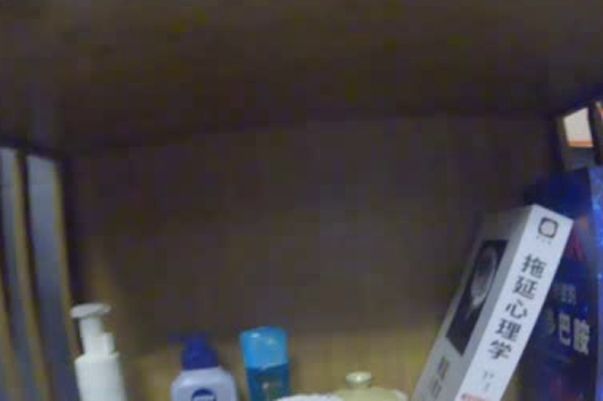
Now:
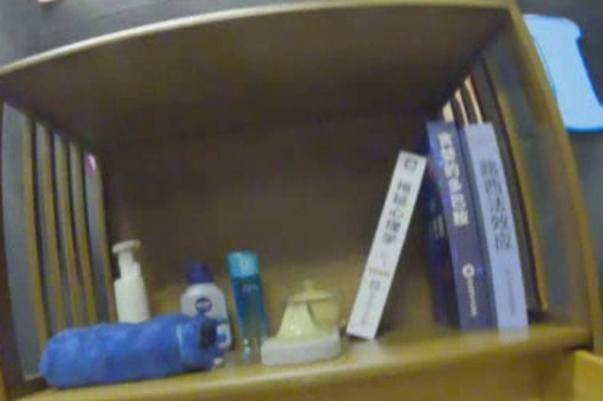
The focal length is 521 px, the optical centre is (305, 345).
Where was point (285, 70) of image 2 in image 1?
[353, 43]
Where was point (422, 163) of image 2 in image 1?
[566, 227]
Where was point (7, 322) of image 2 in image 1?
out of view
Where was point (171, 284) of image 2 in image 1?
[159, 349]
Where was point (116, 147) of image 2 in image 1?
[86, 145]
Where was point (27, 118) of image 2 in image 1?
out of view
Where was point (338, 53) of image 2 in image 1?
[454, 21]
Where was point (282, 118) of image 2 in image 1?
[333, 111]
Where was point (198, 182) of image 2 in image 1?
[202, 200]
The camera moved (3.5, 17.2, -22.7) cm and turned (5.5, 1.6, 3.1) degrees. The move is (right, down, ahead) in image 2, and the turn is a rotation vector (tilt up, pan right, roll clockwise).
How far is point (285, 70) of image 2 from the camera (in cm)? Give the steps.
Match in image 1: (353, 43)
Lens distortion: too large to triangulate
Depth ≈ 53.8 cm
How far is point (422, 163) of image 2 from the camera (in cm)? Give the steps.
Match in image 1: (566, 227)
Lens distortion: too large to triangulate
Depth ≈ 57.6 cm
